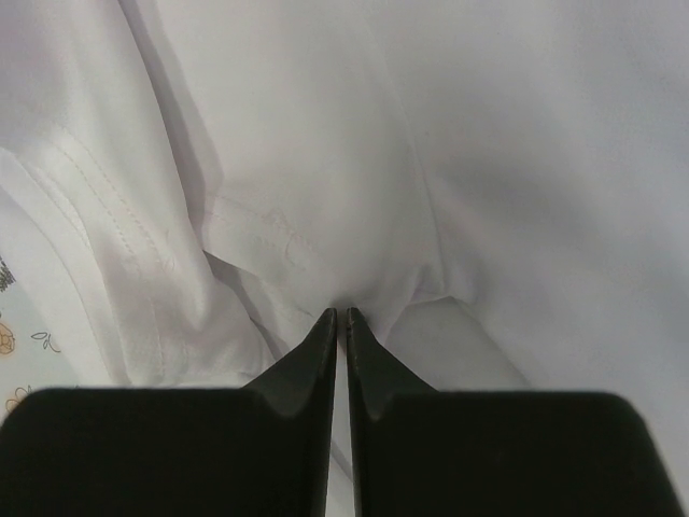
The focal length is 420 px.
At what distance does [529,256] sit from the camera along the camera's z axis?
0.130m

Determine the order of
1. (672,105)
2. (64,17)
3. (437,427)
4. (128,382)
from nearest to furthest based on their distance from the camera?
(437,427) < (672,105) < (64,17) < (128,382)

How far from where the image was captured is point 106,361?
170 mm

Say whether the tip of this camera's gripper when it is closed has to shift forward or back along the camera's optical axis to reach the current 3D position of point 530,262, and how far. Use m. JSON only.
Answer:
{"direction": "back", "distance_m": 0.019}

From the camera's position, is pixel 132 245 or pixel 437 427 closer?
pixel 437 427

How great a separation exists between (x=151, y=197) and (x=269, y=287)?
0.052m

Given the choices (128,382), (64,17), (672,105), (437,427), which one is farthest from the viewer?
(128,382)

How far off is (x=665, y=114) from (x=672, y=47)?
1.7cm

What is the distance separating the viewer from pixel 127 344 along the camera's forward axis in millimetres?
150

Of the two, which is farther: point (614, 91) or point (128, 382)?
point (128, 382)

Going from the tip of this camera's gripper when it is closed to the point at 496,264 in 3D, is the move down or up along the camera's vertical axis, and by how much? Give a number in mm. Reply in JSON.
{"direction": "up", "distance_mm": 19}

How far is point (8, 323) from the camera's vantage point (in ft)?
0.656

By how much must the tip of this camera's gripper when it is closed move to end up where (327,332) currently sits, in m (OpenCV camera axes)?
(-0.003, 0.000, -0.031)

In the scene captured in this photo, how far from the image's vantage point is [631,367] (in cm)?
12.9

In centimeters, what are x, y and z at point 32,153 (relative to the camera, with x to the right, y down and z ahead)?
(-11.9, -4.2, 15.9)

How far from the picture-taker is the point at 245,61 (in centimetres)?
14.3

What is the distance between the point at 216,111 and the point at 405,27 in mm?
70

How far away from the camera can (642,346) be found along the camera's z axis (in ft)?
0.416

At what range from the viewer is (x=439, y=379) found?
149mm

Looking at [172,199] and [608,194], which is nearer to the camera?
[608,194]

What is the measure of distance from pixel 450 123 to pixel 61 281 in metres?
0.168

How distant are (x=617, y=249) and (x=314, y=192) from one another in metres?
0.095

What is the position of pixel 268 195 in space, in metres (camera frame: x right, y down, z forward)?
(-0.027, -0.024, 0.149)

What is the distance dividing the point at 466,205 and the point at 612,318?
0.182 feet

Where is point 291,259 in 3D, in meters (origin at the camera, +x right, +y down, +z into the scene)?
(-0.019, -0.001, 0.149)

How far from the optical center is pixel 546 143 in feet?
0.401

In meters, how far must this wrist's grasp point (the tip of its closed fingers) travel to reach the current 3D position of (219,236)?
0.052
